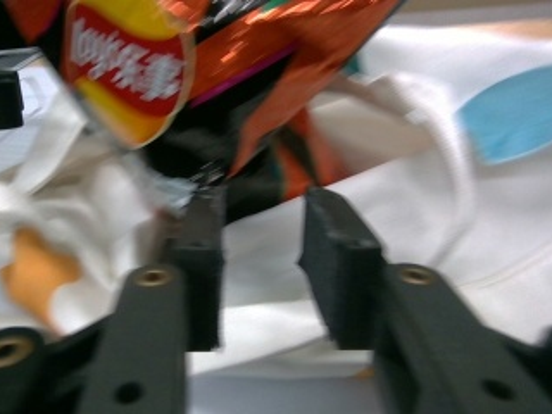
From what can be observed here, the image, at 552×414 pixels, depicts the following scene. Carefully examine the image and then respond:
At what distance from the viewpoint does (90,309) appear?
0.588 feet

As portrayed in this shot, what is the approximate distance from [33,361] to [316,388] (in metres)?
0.133

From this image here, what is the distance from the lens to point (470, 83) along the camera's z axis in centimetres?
19.7

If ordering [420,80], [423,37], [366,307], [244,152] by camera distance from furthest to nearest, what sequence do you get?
1. [423,37]
2. [420,80]
3. [244,152]
4. [366,307]

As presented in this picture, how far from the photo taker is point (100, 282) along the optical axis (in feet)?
0.633

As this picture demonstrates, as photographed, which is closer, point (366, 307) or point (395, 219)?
point (366, 307)

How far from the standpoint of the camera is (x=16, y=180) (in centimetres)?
20.9

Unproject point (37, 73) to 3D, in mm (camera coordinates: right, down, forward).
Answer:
(-238, -133, 350)

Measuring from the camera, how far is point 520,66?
189mm

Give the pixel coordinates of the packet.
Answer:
(223, 59)

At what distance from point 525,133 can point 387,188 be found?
58 millimetres

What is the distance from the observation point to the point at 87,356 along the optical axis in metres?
0.062

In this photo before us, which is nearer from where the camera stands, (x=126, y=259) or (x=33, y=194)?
(x=126, y=259)

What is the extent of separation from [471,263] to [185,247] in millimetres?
137

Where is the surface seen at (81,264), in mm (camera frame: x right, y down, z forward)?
(-109, 33, 201)

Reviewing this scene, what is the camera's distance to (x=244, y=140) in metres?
0.141

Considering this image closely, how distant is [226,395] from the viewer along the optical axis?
163mm

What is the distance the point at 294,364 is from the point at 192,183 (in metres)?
0.085
